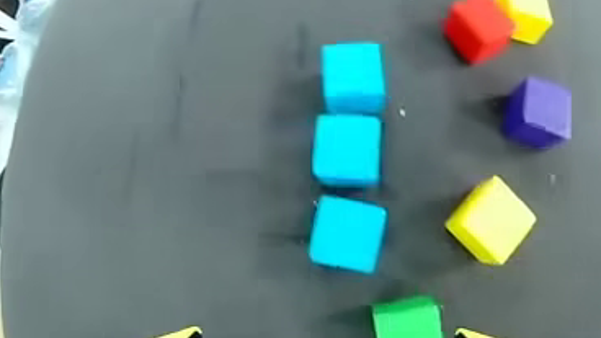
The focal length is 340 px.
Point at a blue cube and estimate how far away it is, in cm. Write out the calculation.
Location: (348, 226)
Edges: (314, 227), (381, 241)
Apparent span = sqrt((381 - 314)^2 + (241 - 227)^2) = 68 px
Actual span ≈ 3.1 cm
Depth = focal length * actual span / apparent span = 340 * 3.1 / 68 = 15.5 cm
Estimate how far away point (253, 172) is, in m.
0.196
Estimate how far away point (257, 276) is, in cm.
18.9
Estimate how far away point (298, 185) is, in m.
0.193
